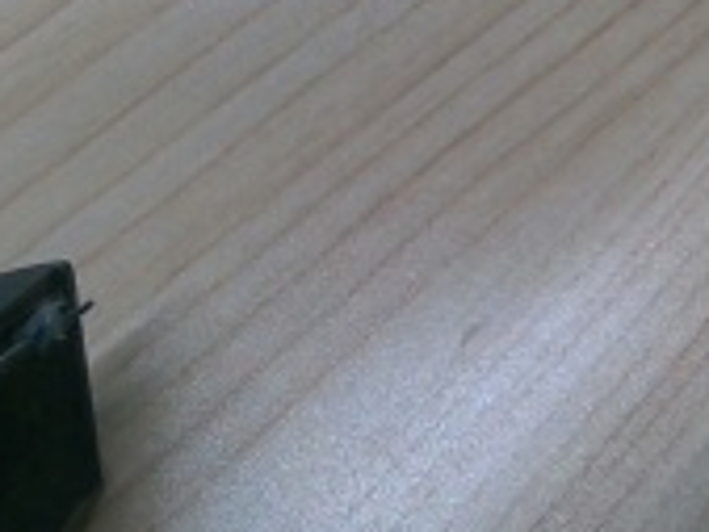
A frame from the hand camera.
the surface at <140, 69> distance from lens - 122mm
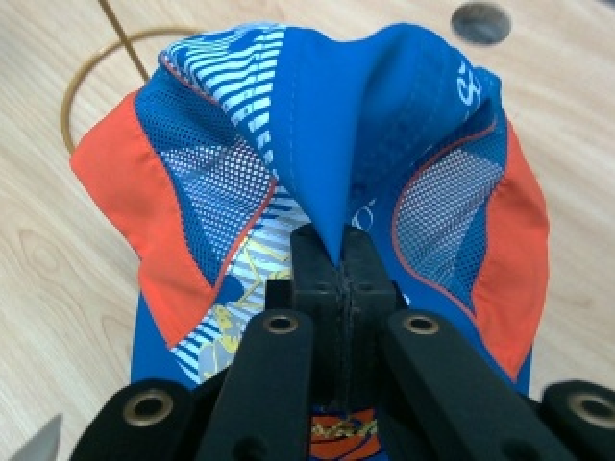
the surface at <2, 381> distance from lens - 263mm
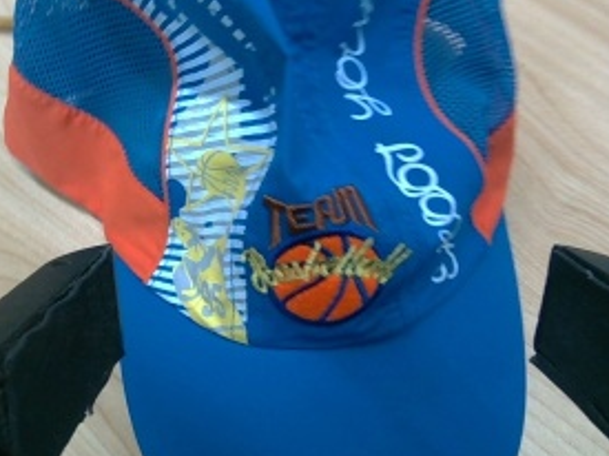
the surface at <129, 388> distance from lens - 156mm
